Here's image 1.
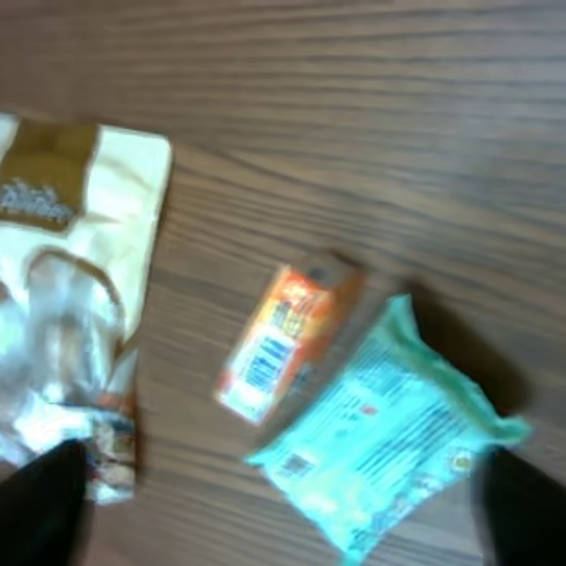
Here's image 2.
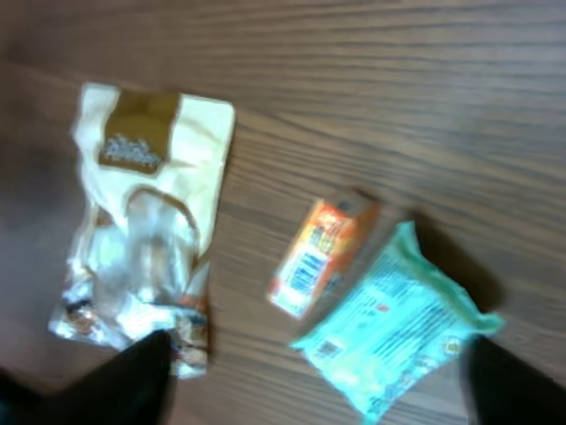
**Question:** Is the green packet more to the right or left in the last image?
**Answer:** right

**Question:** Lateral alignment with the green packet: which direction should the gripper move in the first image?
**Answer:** right

